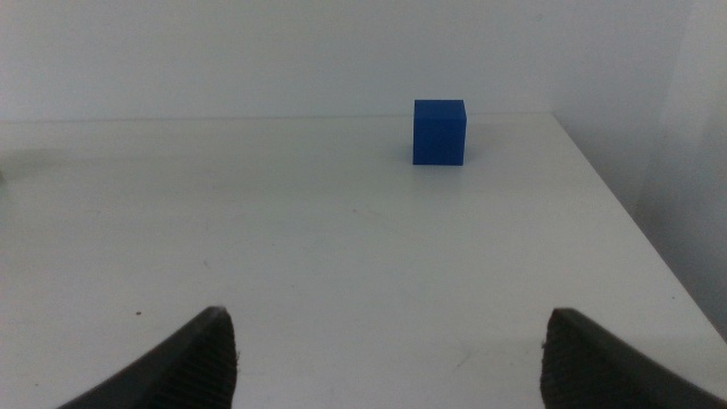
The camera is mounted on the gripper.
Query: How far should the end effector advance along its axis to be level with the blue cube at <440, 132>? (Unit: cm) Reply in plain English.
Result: Projected onto the approach axis, the distance from the fingertips to the blue cube at <440, 132> comes to 39.2 centimetres.
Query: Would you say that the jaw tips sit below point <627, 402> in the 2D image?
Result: No.
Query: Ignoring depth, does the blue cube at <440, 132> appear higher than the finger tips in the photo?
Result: Yes.
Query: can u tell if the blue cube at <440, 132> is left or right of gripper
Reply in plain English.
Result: To line up with the blue cube at <440, 132>, the gripper must shift right.
